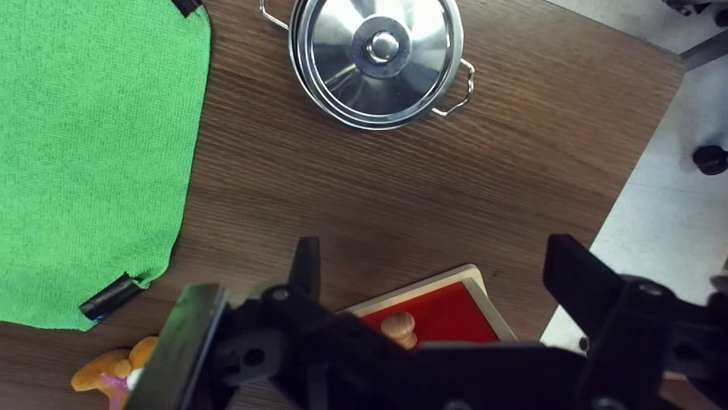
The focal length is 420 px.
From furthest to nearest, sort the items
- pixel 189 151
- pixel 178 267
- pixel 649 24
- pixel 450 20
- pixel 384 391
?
pixel 649 24 → pixel 178 267 → pixel 189 151 → pixel 450 20 → pixel 384 391

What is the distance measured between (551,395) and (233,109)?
264mm

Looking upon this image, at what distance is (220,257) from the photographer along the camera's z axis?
0.33 metres

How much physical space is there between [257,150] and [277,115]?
2.9 cm

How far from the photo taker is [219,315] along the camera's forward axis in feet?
0.34

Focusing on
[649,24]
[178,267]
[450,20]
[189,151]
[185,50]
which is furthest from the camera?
[649,24]

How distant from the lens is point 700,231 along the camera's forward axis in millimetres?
1219

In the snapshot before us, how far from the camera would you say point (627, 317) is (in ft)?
0.32

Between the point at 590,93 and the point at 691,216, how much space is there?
46.75 inches

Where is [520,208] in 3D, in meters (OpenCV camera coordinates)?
(0.124, 0.001, 0.332)

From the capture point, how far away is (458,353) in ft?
0.31

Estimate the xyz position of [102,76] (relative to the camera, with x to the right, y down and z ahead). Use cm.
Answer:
(-17.2, -8.5, 27.5)

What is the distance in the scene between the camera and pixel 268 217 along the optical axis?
317 mm

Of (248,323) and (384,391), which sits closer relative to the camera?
(384,391)

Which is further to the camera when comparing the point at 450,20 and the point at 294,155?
the point at 294,155

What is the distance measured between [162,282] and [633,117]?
15.03 inches

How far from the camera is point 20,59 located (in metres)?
0.27

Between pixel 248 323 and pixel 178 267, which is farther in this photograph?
pixel 178 267

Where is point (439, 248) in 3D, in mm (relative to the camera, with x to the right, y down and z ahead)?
(61, 34, 339)

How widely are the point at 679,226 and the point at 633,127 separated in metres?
1.14

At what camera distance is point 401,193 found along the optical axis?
319 mm

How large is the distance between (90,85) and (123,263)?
0.425 ft

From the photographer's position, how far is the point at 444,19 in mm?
242
